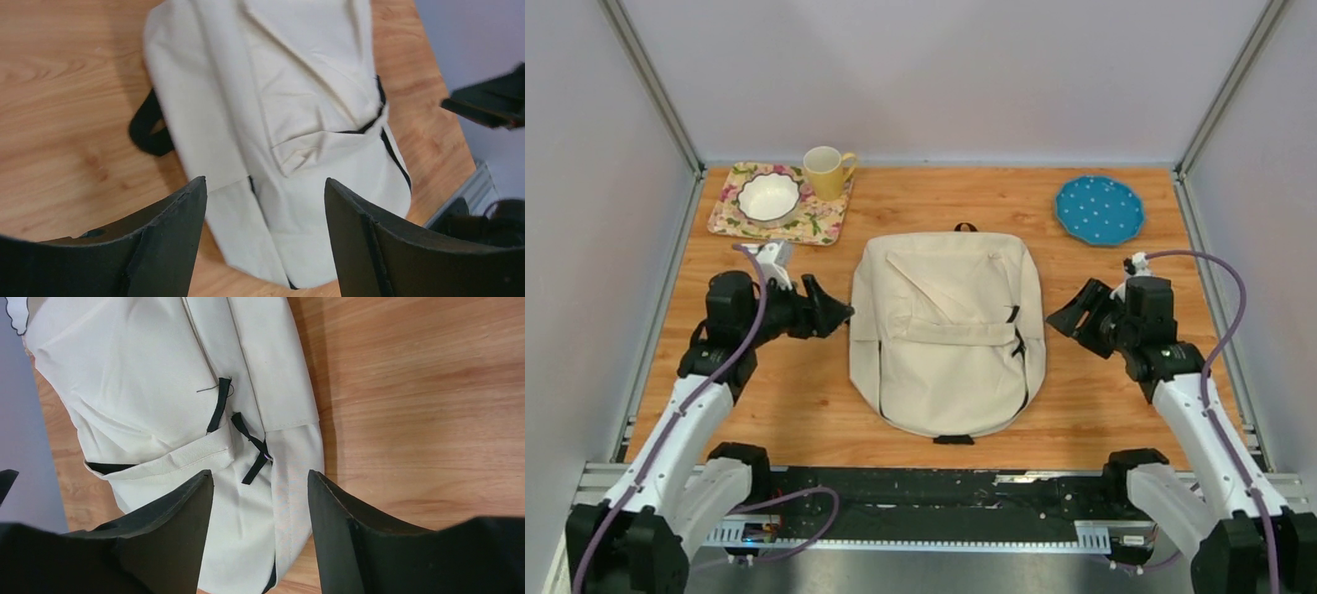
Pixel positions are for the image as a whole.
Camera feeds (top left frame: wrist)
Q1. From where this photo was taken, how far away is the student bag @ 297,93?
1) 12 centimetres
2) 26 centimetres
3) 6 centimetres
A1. 2

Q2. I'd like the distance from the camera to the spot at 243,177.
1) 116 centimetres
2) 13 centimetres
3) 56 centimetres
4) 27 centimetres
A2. 4

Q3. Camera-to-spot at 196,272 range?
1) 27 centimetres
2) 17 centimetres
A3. 1

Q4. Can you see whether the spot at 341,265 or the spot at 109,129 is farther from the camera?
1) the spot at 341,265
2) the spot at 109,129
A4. 2

